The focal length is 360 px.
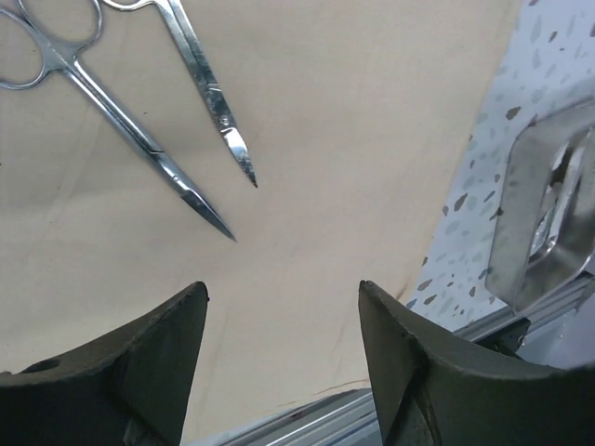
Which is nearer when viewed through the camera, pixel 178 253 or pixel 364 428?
pixel 178 253

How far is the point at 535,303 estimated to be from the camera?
0.46m

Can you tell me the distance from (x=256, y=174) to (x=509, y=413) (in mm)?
191

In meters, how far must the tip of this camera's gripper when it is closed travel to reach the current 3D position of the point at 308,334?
0.19

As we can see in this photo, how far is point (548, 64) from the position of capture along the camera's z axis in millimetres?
323

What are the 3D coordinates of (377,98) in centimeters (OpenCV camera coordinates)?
(5.0, -8.6, 24.3)

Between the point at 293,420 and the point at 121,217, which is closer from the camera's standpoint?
the point at 121,217

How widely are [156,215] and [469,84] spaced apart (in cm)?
24.8

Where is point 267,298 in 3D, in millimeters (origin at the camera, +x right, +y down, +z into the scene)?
(-28, 55, 275)

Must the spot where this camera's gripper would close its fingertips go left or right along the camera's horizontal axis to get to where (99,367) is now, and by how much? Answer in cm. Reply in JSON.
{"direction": "left", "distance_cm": 3.1}

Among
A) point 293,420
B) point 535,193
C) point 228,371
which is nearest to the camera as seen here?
point 228,371

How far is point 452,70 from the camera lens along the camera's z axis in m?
0.26

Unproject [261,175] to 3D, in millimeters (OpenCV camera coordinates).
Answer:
(-26, -32, 225)

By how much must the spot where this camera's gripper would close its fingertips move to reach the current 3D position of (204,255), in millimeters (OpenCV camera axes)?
(-55, -5, 83)

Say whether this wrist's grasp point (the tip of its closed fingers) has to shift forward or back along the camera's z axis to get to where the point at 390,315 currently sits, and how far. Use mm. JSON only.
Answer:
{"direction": "back", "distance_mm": 45}

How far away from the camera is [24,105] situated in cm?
15.3

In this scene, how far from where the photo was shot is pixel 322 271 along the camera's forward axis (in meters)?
0.29

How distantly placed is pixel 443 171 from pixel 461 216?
7.4 cm

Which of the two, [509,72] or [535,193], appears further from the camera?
[535,193]

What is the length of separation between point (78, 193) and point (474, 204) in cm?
34.1

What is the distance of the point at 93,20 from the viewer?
0.15 m

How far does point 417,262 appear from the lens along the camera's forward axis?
0.35 meters

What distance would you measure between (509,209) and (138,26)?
374mm

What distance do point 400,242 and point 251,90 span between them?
194 mm

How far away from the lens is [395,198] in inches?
11.64

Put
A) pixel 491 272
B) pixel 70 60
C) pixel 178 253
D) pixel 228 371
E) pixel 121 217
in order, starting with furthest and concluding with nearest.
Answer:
pixel 491 272, pixel 228 371, pixel 178 253, pixel 121 217, pixel 70 60

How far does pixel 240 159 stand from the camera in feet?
0.70
